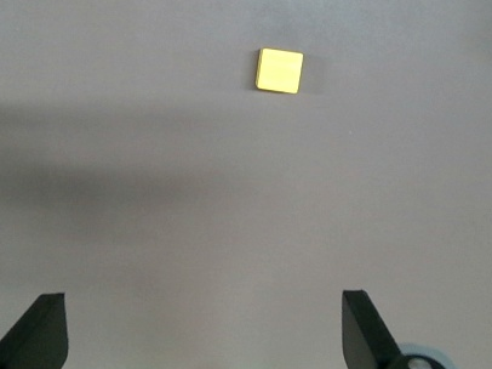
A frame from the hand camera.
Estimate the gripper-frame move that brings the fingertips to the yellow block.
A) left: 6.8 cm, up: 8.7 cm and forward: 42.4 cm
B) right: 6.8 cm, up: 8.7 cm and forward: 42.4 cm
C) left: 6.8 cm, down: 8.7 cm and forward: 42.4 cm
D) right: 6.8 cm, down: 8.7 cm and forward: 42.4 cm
B
